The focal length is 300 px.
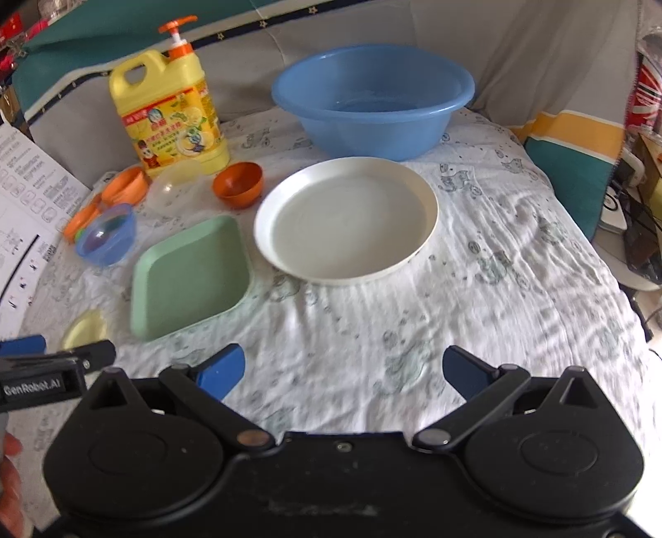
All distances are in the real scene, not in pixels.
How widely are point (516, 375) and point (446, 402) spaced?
0.132 m

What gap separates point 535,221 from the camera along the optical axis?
290mm

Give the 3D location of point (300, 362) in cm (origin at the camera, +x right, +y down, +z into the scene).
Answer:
(-3.3, 6.9, 23.0)

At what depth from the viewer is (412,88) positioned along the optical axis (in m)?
0.431

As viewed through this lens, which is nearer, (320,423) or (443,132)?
(320,423)

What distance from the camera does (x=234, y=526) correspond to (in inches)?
1.31

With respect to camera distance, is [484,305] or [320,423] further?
[484,305]

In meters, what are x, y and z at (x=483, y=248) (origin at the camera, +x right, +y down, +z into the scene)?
(0.135, -0.023, 0.275)

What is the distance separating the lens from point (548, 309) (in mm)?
224

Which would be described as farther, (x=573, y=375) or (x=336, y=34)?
(x=336, y=34)

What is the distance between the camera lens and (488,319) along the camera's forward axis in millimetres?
227

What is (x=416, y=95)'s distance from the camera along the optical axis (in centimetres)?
43.7

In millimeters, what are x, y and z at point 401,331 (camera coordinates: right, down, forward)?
(46, 46, 234)

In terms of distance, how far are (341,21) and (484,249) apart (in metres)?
0.430

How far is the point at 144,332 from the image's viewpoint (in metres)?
0.264

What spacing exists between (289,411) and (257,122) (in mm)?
460

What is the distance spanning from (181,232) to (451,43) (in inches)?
19.84

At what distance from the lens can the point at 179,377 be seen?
0.077 metres

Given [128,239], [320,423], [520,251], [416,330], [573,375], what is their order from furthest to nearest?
[128,239] > [520,251] > [416,330] > [320,423] > [573,375]

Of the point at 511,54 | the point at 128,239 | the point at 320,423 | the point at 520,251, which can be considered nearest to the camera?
the point at 320,423

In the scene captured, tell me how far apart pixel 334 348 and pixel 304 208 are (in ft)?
0.578

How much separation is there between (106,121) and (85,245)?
14.25 inches

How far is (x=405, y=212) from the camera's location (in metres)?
0.316
